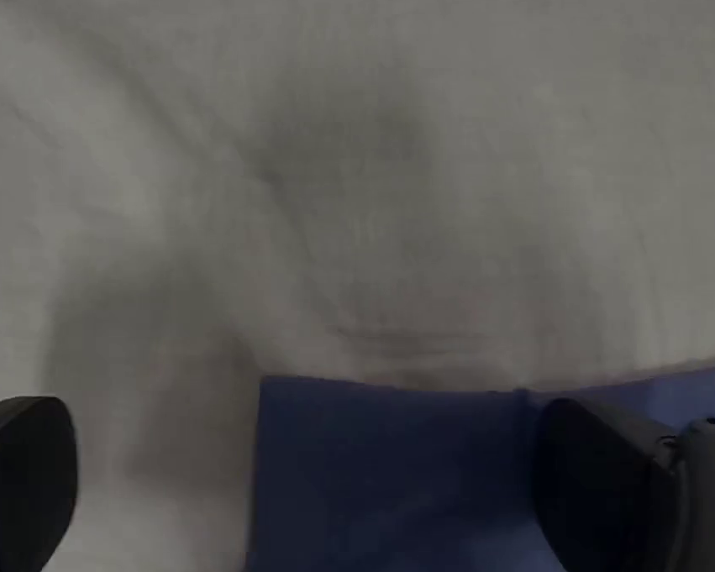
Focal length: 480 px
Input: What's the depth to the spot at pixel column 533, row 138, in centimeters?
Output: Approximately 13.2 centimeters
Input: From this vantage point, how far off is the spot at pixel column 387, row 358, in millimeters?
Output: Approximately 115 millimeters
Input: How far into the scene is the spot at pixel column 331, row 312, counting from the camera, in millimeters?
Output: Approximately 119 millimeters
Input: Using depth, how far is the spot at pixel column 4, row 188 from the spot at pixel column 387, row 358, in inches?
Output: Approximately 5.3 inches
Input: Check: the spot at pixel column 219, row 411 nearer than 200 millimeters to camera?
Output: Yep
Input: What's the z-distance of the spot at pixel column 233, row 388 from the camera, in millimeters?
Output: Approximately 113 millimeters
